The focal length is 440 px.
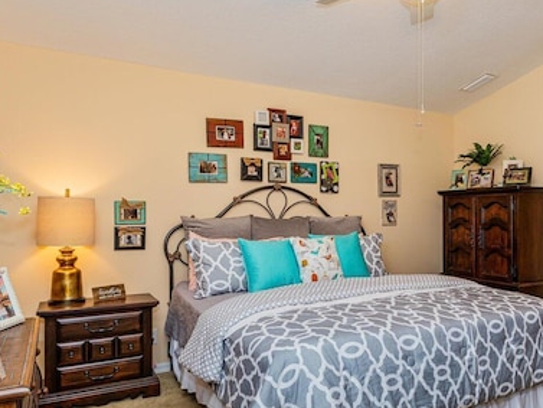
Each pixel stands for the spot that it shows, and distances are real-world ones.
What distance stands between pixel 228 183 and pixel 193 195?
1.06ft

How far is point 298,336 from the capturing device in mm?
1868

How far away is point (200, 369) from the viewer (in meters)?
2.30

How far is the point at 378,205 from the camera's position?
14.8 feet

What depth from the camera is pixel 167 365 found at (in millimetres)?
3548

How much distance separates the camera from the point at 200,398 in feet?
9.23

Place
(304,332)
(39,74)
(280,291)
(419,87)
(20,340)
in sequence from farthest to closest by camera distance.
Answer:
(419,87) > (39,74) > (280,291) > (304,332) > (20,340)

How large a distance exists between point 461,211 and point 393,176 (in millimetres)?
779

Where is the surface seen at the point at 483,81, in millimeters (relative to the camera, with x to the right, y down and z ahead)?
(2101, -1202, 4273)

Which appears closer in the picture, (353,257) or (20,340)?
(20,340)

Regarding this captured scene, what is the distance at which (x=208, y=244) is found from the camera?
3.19 meters

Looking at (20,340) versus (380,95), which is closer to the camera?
(20,340)

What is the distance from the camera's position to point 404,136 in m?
4.69

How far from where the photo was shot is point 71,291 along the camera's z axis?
3.12 m

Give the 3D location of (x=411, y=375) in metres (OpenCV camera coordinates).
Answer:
(0.63, 0.77, 1.89)

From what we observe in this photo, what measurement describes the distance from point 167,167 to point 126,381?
165cm

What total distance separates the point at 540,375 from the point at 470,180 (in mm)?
2530

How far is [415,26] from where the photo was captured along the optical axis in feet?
11.0

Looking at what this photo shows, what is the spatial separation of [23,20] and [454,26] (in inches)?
119

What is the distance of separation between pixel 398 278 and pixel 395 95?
7.30 ft

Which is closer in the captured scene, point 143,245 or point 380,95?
point 143,245

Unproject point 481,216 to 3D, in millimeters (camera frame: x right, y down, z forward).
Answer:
(2041, 129, 4096)

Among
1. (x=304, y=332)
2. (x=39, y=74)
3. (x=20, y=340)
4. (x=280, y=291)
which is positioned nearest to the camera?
(x=20, y=340)
